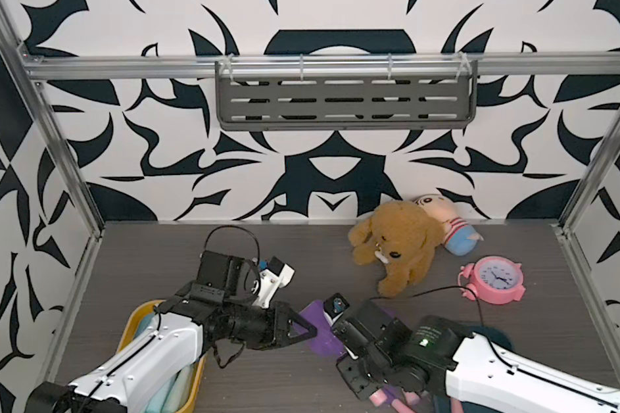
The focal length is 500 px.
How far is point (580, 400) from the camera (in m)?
0.475
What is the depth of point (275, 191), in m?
1.204
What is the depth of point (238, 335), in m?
0.749
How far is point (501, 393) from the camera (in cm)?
50.1
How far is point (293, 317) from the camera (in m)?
0.815
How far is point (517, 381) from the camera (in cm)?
50.6
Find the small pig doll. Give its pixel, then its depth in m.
(461, 238), 1.119 m
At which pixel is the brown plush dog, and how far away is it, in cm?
(402, 238), 97.0 cm
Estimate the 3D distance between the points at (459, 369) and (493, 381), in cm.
3.5
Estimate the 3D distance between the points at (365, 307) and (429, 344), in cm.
9.2
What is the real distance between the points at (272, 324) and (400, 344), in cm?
22.6
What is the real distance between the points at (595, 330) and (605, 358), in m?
0.065
